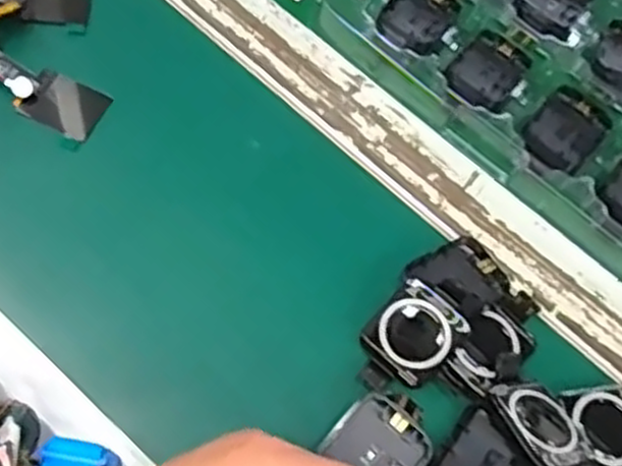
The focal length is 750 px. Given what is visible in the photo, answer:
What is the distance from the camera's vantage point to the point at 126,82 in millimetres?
359

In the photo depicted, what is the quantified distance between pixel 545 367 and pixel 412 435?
7.5cm

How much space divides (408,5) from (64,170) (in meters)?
0.20

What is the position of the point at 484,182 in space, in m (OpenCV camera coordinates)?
(0.083, -0.025, 0.378)

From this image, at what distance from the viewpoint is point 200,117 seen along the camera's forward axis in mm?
359

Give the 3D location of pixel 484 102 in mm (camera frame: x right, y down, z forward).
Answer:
(85, -66, 385)

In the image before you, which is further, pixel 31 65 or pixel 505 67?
pixel 505 67

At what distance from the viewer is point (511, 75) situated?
39.4 cm

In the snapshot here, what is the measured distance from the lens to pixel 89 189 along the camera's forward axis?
1.142 ft

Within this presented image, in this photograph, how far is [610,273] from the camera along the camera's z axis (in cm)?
37.4

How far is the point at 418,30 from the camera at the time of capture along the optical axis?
15.54 inches

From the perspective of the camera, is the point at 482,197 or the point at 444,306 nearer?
the point at 444,306

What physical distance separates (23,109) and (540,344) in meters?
0.26

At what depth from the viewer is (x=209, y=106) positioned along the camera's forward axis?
0.36 meters

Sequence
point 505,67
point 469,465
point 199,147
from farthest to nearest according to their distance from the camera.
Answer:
point 505,67
point 199,147
point 469,465

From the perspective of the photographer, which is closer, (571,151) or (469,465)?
(469,465)

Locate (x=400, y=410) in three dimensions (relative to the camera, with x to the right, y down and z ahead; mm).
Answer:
(34, 69, 312)

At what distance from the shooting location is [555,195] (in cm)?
38.0

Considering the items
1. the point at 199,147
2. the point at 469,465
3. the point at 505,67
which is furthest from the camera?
the point at 505,67

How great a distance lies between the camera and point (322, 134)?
0.37 m

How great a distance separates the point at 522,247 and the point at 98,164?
20.4 cm

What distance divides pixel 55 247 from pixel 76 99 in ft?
0.24

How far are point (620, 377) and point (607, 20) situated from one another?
189 mm
